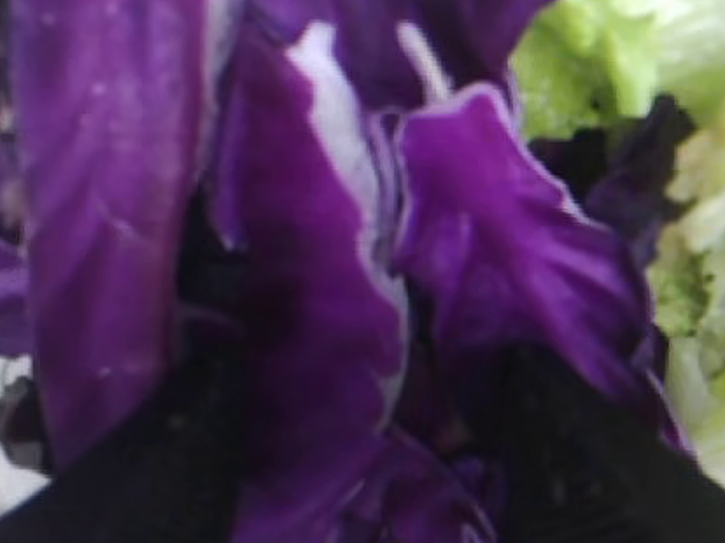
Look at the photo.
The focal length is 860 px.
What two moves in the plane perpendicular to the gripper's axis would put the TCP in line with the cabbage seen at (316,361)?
0.01 metres left; 0.01 metres up
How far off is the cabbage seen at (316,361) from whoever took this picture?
about 0.11 metres
